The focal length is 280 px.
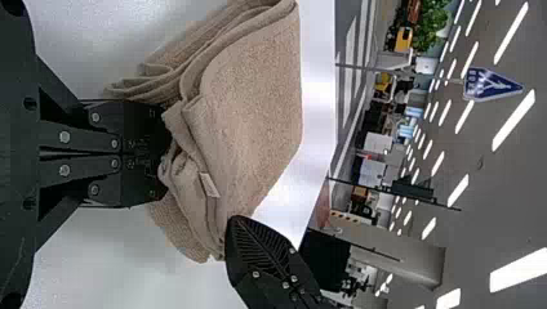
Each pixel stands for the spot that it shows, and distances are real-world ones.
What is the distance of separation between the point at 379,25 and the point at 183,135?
25.325 ft

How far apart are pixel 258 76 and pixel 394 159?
10.550m

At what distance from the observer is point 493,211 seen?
4.601 metres

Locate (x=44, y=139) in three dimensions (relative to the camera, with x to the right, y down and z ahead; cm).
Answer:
(-8.8, -0.5, 10.6)

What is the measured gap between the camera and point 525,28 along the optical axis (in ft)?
16.158

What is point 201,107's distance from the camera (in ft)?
0.571

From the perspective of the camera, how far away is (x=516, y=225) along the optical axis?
3.864 meters

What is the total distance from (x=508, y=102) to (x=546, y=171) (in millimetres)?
2007

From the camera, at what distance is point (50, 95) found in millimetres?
115

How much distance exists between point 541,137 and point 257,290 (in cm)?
509.3

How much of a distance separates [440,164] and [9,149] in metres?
9.621

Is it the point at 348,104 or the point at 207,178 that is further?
the point at 348,104

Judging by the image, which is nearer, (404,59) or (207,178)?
(207,178)

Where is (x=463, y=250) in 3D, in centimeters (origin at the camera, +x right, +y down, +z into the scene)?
(365.2, 186.9, 531.5)

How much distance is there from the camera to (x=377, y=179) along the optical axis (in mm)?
9340

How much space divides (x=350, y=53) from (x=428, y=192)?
9.286ft

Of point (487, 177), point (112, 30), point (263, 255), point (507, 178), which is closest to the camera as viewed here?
point (112, 30)

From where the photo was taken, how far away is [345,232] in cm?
672.5

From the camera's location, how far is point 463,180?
20.358ft

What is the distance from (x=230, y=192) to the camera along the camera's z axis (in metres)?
0.230

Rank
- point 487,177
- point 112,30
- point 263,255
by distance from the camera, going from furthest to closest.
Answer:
1. point 487,177
2. point 263,255
3. point 112,30

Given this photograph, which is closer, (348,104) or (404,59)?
(348,104)

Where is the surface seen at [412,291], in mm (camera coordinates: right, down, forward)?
(3566, 3568, 7131)
